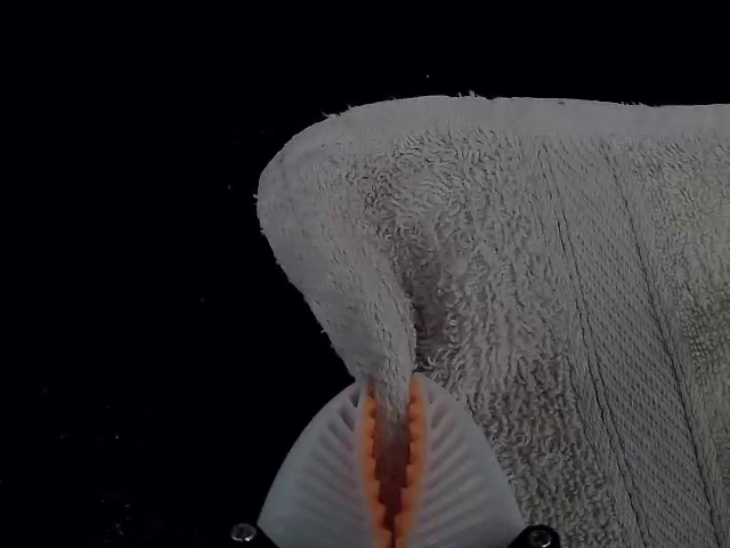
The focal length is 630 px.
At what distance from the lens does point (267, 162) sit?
0.13 m
